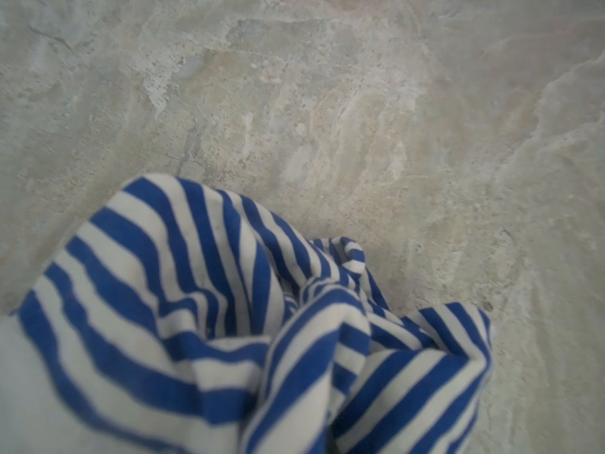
<question>What is the distance between the camera and the spot at x=571, y=301? Use cm.</question>
<answer>14.5</answer>
<question>I want to know how far the spot at x=355, y=174 is from the camera. Use cm.</question>
<answer>14.2</answer>
<question>Tell me the distance between the camera and the spot at x=286, y=34. Use cm.</question>
<answer>15.4</answer>
<question>What's the camera depth reading for the spot at x=330, y=118? Use cm.</question>
<answer>14.6</answer>
<question>What's the depth to the spot at x=5, y=54? Use cm.</question>
<answer>12.5</answer>
<question>For the log: distance between the spot at x=286, y=34 and the spot at x=5, y=54? Use cm.</question>
<answer>15.8</answer>
